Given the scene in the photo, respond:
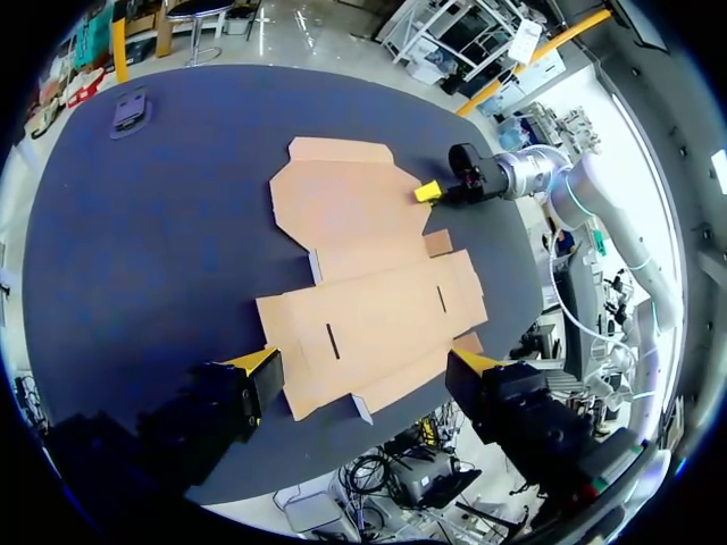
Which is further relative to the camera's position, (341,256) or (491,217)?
(491,217)

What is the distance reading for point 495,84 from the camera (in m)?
0.680

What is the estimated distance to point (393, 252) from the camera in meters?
0.345

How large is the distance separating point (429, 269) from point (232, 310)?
288mm

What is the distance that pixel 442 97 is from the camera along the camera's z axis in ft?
7.823

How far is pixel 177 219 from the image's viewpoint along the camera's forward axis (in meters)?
0.212

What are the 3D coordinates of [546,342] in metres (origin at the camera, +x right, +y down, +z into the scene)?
(1.582, 0.665, 1.573)

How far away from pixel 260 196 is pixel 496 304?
0.480m

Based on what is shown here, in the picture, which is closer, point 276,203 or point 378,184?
point 276,203

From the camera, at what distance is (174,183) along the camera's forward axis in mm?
215

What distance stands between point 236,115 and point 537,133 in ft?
15.746

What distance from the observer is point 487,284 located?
1.475ft

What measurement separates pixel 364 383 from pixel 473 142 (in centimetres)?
70.9

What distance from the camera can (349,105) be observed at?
0.392 meters

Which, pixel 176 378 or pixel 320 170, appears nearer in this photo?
pixel 176 378

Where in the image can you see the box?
(364, 307)

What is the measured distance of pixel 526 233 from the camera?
0.636 meters

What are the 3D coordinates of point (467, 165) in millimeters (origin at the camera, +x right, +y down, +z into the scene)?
(181, -180, 372)
